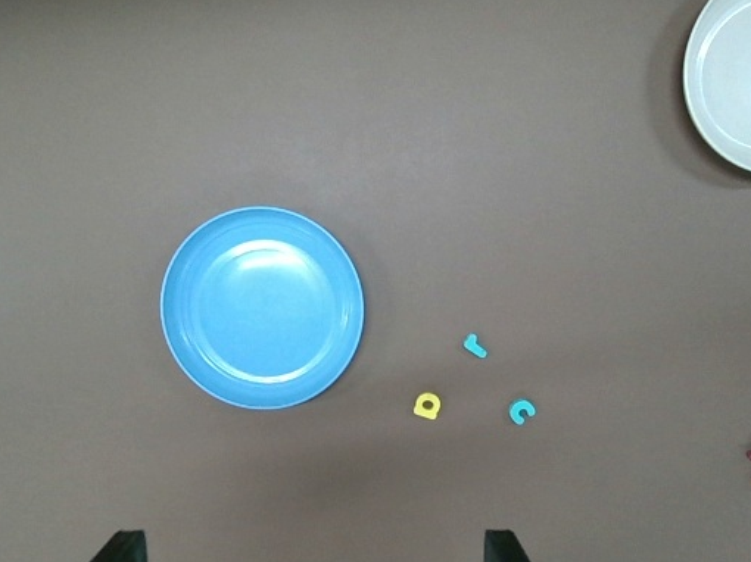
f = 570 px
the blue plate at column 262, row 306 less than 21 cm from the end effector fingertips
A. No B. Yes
A
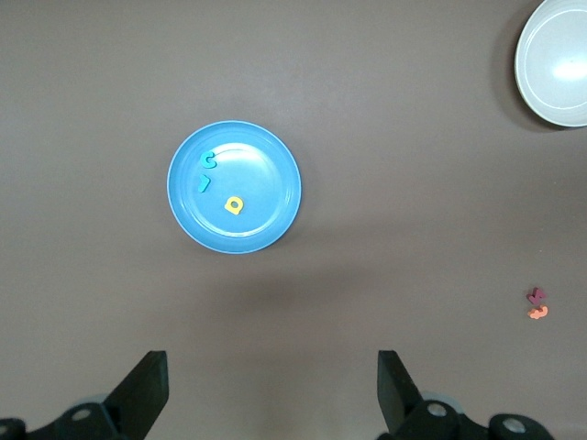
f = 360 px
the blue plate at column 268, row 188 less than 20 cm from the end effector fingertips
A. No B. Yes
A
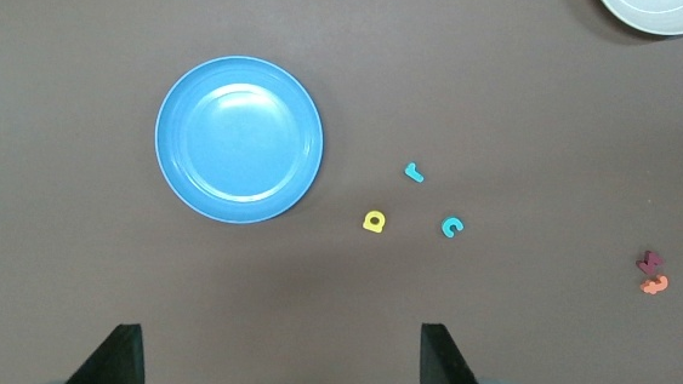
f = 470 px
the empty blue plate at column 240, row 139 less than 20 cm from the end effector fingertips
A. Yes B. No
B
